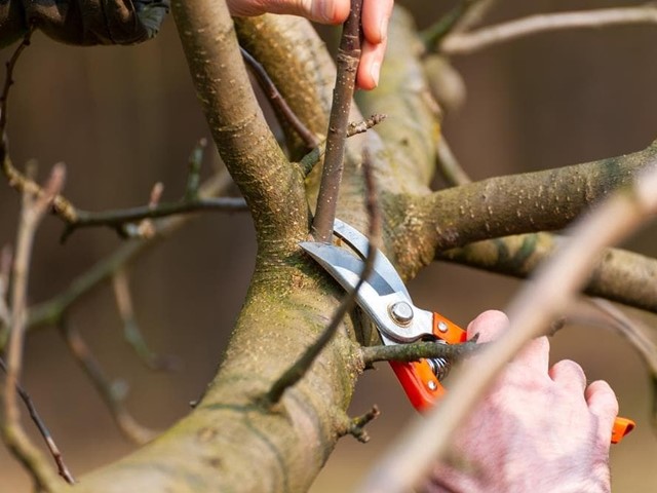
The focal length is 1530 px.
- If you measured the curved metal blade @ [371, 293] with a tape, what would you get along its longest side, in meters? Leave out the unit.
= 0.08
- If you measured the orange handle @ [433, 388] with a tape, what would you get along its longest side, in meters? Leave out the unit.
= 0.13
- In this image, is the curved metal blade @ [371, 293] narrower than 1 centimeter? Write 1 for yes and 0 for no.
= 0
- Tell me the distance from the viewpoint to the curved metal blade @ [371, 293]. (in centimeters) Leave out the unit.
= 84
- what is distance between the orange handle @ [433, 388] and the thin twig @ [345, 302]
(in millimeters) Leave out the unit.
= 191
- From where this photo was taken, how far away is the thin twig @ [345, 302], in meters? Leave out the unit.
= 0.64
